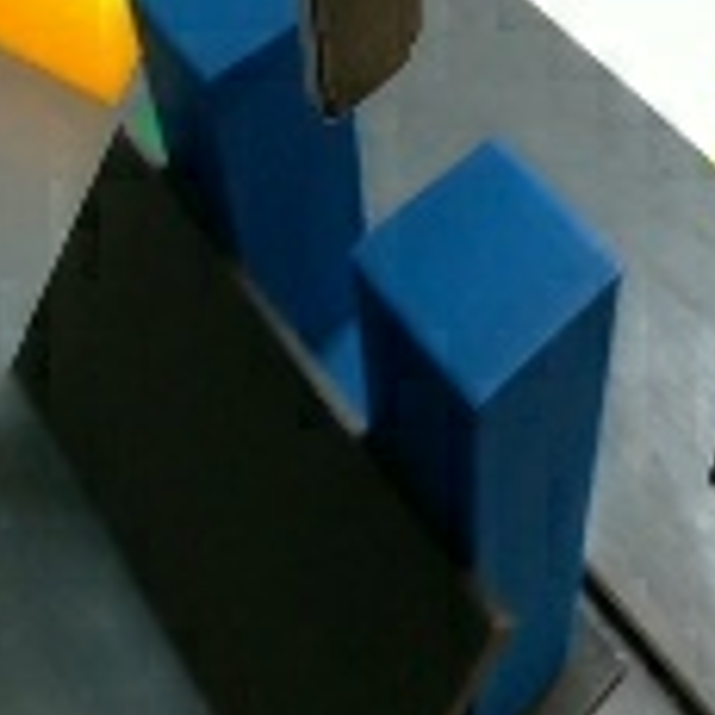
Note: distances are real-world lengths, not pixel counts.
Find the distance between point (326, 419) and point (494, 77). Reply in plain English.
Roughly 39.7 centimetres in a straight line.
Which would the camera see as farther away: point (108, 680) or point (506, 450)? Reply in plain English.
Point (108, 680), by depth.
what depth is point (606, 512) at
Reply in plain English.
Estimated at 39.8 centimetres.
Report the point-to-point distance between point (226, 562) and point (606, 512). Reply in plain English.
Around 25.0 centimetres, point to point.
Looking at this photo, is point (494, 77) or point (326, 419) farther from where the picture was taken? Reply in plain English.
Point (494, 77) lies farther out.
